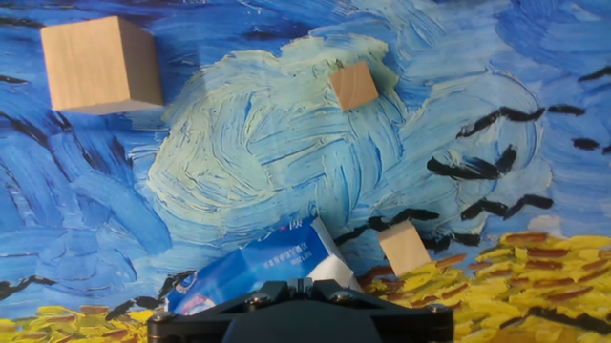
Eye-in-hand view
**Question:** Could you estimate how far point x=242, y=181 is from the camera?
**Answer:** It's about 0.366 meters away.

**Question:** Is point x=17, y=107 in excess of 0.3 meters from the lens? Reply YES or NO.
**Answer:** YES

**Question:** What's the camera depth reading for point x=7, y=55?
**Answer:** The camera is 0.367 meters from point x=7, y=55.

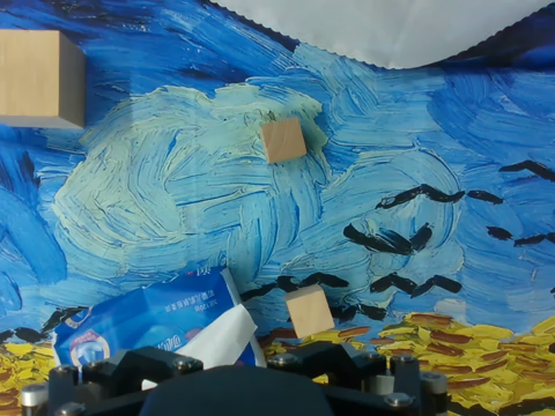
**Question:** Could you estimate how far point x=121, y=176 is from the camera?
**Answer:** It's about 0.414 meters away.

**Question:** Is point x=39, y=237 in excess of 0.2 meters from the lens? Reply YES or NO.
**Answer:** YES

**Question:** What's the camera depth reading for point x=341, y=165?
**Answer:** The camera is 0.429 meters from point x=341, y=165.

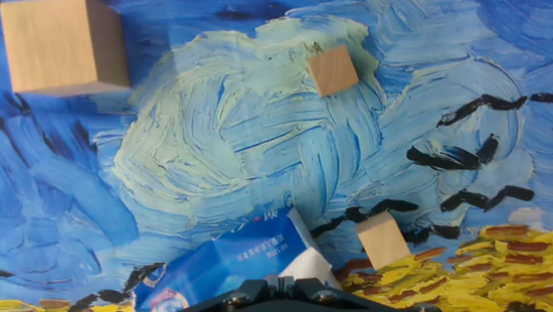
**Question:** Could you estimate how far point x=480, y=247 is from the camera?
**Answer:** It's about 0.361 meters away.

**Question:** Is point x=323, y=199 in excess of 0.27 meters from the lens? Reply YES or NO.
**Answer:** YES

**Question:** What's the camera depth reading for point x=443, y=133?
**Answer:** The camera is 0.358 meters from point x=443, y=133.

